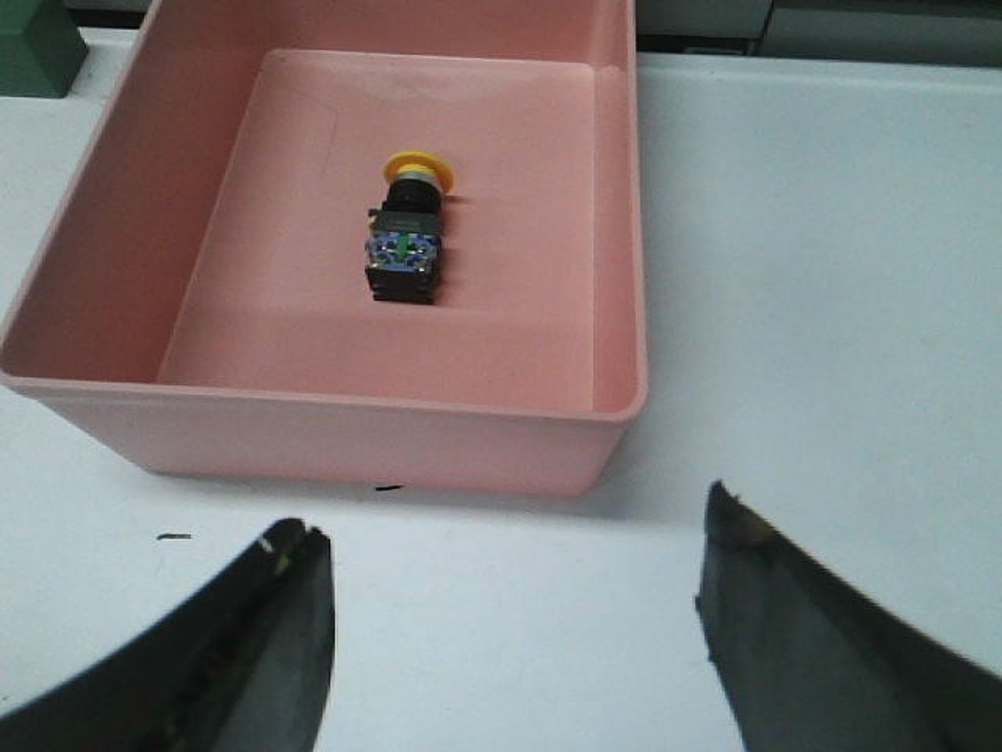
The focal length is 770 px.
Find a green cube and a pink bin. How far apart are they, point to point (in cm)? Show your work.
Green cube: at (43, 50), depth ≈ 46.6 cm
Pink bin: at (196, 320), depth ≈ 39.9 cm
Offset across the image ≈ 20.2 cm
Depth offset = 46.6 - 39.9 = 6.7 cm
Total distance = √(offset across the image² + depth offset²) = √(20.2² + 6.7²) = 21.3 cm
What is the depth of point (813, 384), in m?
0.39
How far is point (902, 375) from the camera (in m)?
0.39
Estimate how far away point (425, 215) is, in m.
0.40
